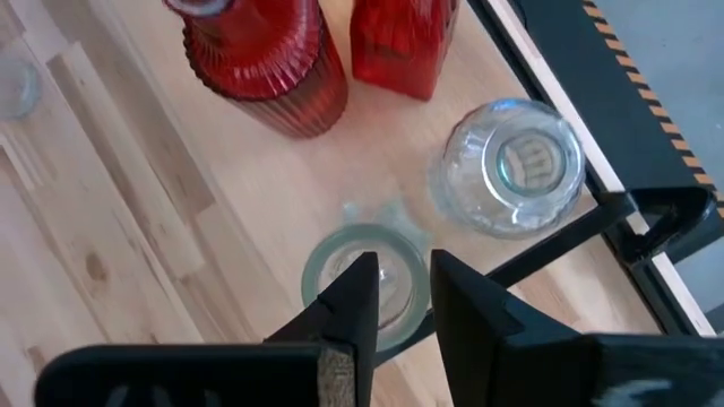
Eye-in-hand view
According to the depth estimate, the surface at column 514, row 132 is 149 mm from the camera.
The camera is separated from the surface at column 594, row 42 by 1152 mm.
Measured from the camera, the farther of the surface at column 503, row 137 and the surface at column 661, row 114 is the surface at column 661, row 114.
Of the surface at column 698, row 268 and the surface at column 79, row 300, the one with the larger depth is the surface at column 698, row 268.
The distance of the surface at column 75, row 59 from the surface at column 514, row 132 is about 470 mm.
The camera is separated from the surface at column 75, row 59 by 395 mm.
